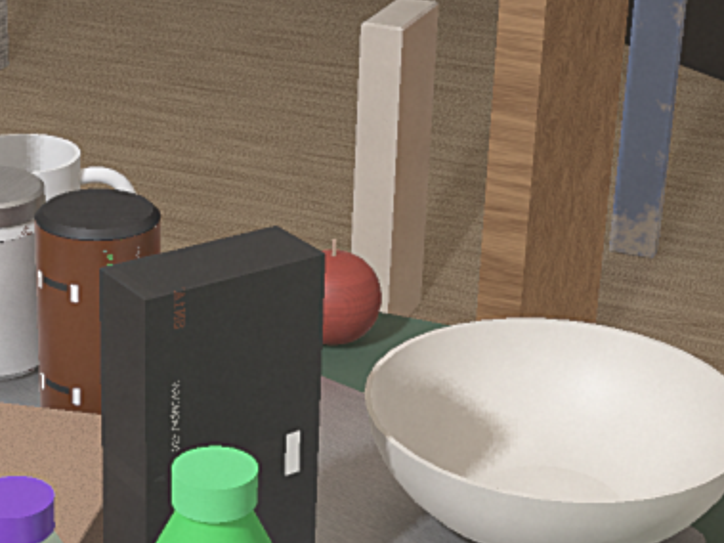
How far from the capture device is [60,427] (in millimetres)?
921

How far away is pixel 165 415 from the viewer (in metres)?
0.733

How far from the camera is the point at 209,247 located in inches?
29.72

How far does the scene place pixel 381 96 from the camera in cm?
254.8

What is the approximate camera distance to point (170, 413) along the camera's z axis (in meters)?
0.734

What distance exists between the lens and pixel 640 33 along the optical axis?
290.5 cm

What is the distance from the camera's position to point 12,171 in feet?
3.352

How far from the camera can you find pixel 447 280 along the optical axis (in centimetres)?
293.2
